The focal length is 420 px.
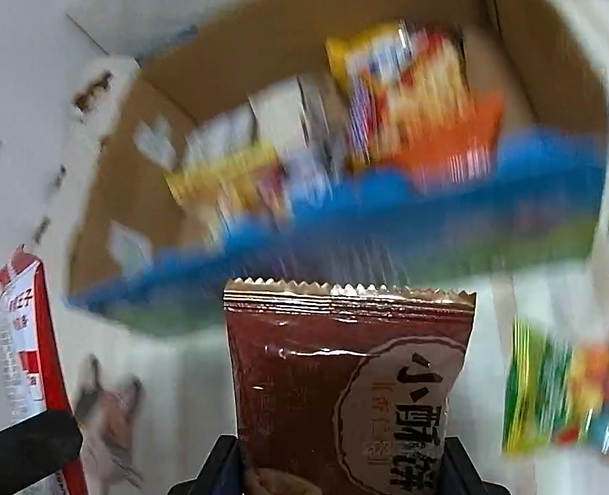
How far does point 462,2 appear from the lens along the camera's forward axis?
29.2cm

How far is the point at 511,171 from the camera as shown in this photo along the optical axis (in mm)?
141

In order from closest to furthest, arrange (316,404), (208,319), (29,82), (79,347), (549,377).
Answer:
(316,404) < (549,377) < (208,319) < (79,347) < (29,82)

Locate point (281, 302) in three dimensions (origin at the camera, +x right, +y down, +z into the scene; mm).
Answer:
(-5, 12, 95)

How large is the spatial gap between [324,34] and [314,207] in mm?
240

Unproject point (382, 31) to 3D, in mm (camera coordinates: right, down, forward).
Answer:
(60, -185, 318)

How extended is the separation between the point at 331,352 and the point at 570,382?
0.140 m

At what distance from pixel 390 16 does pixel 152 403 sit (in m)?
0.371

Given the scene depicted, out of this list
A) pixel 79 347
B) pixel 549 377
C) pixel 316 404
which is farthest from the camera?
pixel 79 347

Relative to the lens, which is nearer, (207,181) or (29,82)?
(207,181)

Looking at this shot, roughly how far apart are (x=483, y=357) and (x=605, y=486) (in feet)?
0.317

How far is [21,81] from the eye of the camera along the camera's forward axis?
1040mm

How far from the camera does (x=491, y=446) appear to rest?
7.16 inches

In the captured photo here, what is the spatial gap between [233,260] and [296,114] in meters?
0.171

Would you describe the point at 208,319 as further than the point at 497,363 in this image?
Yes

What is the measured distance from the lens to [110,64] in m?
1.223

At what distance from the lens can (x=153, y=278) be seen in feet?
0.730

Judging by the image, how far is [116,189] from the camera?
1.031 feet

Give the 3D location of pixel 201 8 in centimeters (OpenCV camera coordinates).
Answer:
(-38.5, -90.4, 135.5)

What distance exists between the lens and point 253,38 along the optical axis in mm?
345

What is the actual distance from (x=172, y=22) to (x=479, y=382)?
64.25 inches

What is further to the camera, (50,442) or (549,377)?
(549,377)

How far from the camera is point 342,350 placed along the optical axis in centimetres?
9.3
